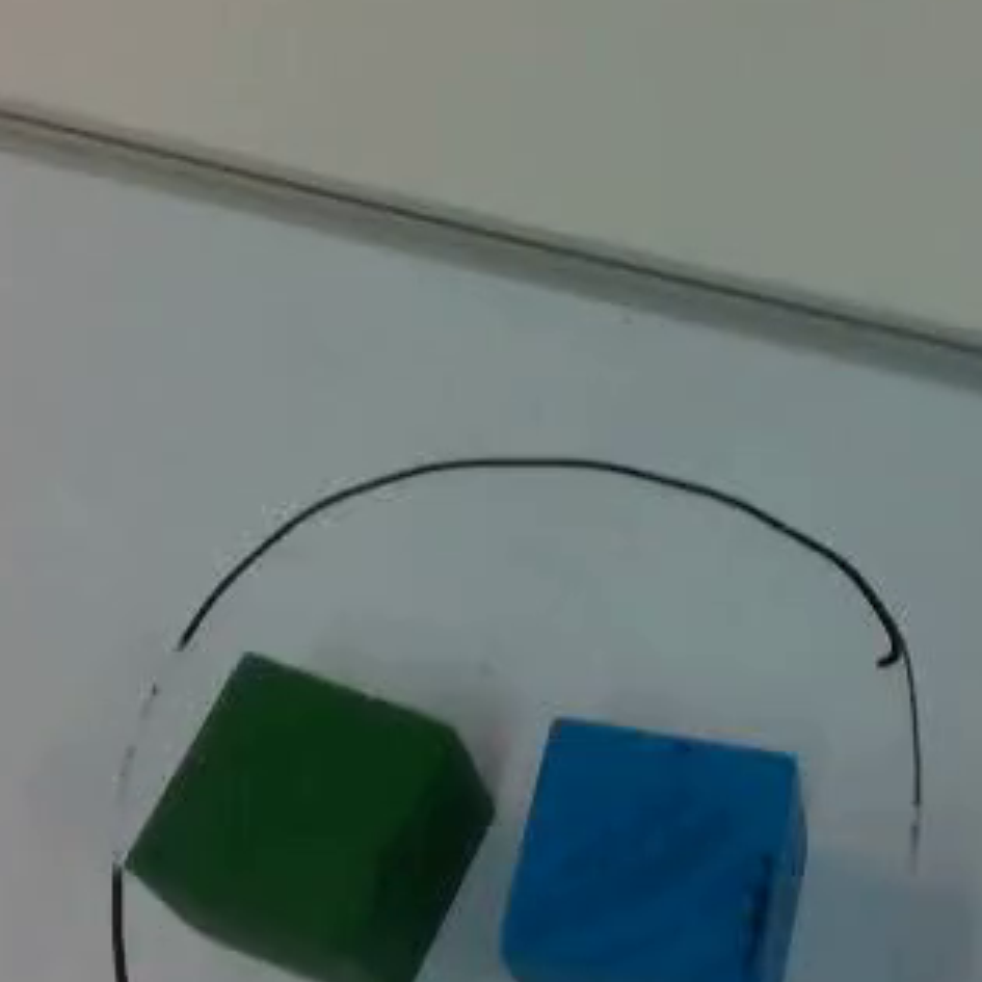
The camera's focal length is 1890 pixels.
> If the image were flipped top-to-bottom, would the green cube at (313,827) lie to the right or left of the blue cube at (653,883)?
left
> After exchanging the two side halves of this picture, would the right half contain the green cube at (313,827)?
yes
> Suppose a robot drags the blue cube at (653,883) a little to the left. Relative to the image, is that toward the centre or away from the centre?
toward the centre
